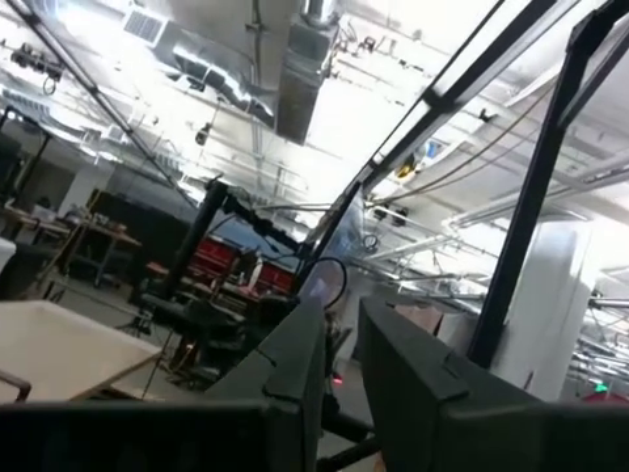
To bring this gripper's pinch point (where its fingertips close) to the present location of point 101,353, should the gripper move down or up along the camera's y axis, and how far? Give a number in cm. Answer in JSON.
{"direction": "down", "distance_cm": 12.2}

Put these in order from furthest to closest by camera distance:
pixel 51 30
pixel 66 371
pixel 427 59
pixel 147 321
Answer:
pixel 51 30 → pixel 427 59 → pixel 147 321 → pixel 66 371

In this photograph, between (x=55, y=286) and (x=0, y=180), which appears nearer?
(x=0, y=180)

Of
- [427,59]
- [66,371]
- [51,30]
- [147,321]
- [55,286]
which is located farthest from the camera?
[55,286]

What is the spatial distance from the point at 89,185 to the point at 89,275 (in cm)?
103.1

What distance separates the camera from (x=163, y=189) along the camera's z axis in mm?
4901

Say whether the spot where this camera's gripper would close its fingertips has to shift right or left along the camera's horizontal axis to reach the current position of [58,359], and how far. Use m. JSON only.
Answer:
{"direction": "left", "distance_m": 0.269}

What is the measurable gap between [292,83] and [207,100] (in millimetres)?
1479

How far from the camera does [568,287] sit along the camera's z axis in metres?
3.606

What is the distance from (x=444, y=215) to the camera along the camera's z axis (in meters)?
4.500

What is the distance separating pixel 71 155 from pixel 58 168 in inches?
8.14

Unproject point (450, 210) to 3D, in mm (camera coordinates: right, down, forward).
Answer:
(1380, -260, 4372)

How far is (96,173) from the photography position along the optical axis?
480.3 centimetres

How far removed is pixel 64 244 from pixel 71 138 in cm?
121.8

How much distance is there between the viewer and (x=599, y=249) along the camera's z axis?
3.730m

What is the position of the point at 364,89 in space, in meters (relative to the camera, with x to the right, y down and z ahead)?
(0.374, -1.093, 3.195)

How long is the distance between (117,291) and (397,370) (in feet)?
16.928

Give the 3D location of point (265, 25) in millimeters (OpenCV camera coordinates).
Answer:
(-360, -1529, 3081)

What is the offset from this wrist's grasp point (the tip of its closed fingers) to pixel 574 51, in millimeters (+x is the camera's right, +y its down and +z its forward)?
(507, -385, 740)

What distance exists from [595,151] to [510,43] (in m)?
1.767

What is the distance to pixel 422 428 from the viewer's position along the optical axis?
0.065 meters

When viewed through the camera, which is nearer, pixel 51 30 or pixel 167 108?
pixel 51 30

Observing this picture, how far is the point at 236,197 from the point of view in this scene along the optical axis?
1326 millimetres

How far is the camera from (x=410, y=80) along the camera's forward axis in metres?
2.935

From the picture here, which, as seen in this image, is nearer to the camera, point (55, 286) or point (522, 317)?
point (522, 317)

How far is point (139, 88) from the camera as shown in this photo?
457.0 cm

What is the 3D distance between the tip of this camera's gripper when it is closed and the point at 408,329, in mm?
27
